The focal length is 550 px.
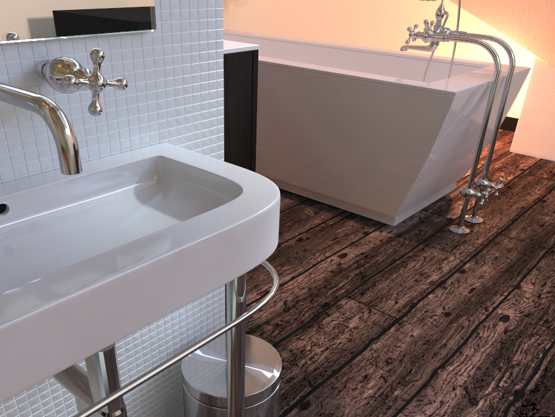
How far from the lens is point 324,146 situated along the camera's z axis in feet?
8.00

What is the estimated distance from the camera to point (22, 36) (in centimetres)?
73

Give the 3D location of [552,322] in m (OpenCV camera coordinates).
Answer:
(0.92, 0.38, 1.85)

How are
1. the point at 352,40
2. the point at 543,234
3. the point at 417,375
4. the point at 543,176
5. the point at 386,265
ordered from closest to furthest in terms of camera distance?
1. the point at 417,375
2. the point at 386,265
3. the point at 543,234
4. the point at 543,176
5. the point at 352,40

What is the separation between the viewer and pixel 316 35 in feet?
16.2

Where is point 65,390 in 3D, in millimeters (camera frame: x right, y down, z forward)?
(-403, 345, 1021)

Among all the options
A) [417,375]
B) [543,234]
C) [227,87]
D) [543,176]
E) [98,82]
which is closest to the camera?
[98,82]

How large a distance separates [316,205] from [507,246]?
87 centimetres

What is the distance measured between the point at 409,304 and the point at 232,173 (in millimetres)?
1250

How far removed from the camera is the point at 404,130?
216cm

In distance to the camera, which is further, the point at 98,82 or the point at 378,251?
the point at 378,251

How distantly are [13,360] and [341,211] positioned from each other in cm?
219

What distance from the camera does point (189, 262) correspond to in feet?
2.10

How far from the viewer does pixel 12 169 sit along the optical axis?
792 millimetres

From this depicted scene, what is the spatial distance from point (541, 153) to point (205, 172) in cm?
317

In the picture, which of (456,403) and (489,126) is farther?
(489,126)

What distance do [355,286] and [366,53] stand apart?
4.80 feet

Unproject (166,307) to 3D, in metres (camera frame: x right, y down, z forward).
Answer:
(-0.13, 0.12, 0.64)

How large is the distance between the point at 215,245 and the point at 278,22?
4.82 metres

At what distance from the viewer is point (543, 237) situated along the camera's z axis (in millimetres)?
2436

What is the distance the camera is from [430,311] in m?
1.88

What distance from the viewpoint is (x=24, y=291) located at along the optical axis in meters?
0.53

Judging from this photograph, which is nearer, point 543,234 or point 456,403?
point 456,403
